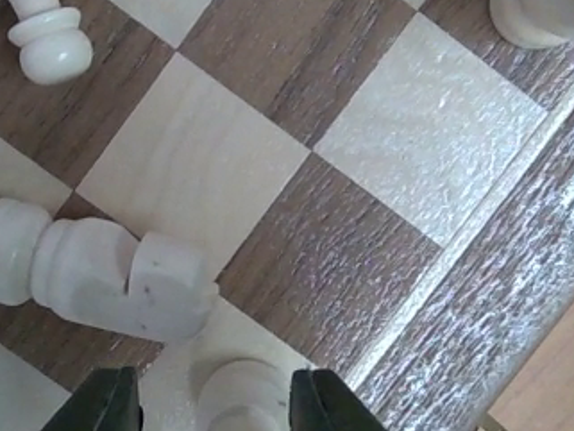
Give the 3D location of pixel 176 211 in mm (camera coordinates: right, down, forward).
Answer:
(-20, -1, 123)

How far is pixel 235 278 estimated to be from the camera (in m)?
0.126

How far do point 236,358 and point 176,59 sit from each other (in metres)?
0.055

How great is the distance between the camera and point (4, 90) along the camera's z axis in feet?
0.381

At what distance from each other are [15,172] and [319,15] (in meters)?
0.060

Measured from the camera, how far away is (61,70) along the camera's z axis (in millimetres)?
105

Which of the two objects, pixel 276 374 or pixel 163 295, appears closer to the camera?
pixel 163 295

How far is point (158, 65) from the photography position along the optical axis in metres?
0.119

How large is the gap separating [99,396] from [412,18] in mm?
82

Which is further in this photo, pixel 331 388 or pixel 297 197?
pixel 297 197

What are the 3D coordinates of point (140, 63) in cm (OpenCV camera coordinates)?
(-2.5, -2.6, 11.8)

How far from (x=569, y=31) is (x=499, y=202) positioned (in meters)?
0.034

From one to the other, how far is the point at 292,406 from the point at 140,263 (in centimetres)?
3.0

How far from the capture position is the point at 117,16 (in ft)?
0.382

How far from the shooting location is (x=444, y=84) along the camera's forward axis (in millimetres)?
125

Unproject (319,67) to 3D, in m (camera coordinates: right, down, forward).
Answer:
(0.005, -0.026, 0.122)

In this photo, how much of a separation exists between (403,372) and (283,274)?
0.029 m

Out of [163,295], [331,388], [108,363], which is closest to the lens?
[331,388]

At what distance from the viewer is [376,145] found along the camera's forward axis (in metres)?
0.125

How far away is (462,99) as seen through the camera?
4.96 inches

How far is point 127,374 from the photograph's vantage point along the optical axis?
0.296 feet

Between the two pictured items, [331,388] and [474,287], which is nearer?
[331,388]

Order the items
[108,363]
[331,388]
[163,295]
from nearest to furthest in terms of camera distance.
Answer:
[331,388]
[163,295]
[108,363]
